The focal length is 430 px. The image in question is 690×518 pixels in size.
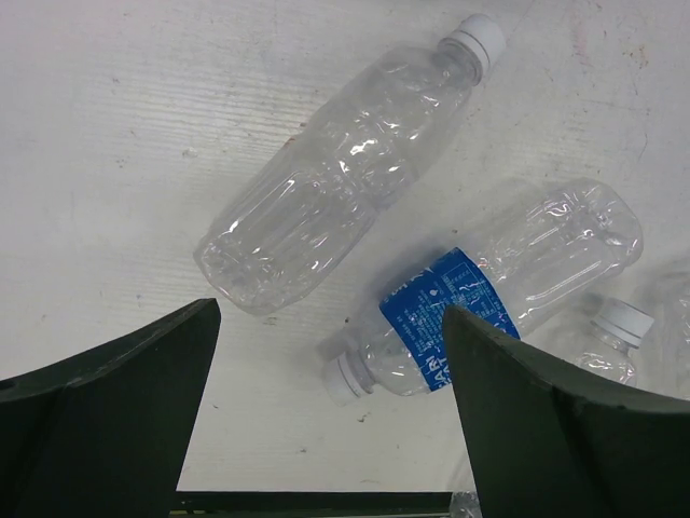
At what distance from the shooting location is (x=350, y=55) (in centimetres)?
25.8

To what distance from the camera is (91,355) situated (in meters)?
0.09

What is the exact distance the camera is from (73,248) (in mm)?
259

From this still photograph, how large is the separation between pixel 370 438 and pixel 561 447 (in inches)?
10.77

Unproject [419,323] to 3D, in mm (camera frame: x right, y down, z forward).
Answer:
(46, 36, 256)

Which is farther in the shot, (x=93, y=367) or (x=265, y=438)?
(x=265, y=438)

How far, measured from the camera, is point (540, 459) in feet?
0.25

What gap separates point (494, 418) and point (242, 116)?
22.3 cm

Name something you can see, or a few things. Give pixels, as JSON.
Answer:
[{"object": "blue label band", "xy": [485, 292]}, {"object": "unlabelled clear bottle", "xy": [345, 172]}]

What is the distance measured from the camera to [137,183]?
0.841ft

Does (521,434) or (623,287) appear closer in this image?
(521,434)

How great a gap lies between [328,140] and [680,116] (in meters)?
0.26

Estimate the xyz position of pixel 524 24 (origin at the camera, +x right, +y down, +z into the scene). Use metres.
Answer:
(0.117, -0.154, 0.270)

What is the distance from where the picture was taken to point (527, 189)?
296 millimetres

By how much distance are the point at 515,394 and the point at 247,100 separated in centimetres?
22.9

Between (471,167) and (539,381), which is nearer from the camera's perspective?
(539,381)

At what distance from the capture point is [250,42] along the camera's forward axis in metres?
0.25

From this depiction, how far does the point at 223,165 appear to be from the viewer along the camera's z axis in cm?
26.1
